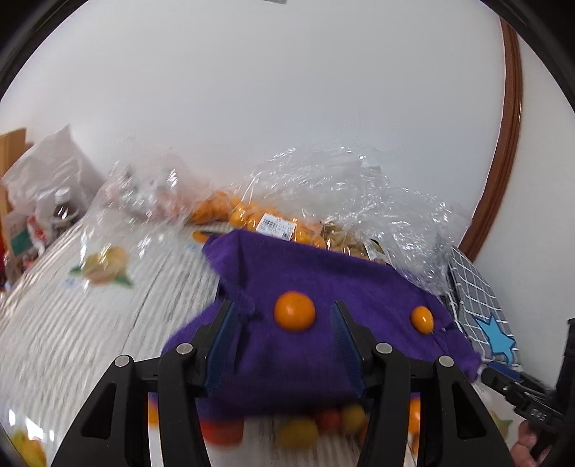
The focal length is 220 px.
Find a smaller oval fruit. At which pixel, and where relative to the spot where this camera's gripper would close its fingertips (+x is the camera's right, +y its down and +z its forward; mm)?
(422,319), offset (189, 62, 116)

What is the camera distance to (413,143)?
0.415 metres

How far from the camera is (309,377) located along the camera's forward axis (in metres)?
0.157

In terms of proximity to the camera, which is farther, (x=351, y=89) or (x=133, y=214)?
(x=351, y=89)

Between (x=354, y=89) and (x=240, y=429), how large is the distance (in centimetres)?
54.2

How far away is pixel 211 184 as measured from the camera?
1.349ft

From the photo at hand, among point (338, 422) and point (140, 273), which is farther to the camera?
point (140, 273)

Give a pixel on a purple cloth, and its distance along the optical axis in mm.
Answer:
[323,287], 278 mm

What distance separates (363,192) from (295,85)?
24.8 cm

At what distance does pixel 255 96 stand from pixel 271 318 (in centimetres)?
38.8

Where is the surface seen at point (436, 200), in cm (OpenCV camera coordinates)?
(24.3, -7.6, 28.6)

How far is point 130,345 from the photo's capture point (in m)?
0.134

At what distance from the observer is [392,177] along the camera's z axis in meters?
0.452

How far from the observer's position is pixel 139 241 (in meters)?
0.213

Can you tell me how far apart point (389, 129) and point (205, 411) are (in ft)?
1.805

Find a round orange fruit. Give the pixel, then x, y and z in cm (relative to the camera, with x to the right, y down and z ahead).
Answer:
[295, 310], at (1.0, 5.7, 19.6)

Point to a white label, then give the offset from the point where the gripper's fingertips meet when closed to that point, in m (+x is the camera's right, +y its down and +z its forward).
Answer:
[276,224], offset (-0.011, -0.073, 0.217)

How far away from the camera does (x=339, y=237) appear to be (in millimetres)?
370

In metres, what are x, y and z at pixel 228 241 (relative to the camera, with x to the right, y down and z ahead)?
(-0.064, -0.009, 0.250)

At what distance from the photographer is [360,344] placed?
0.250 feet
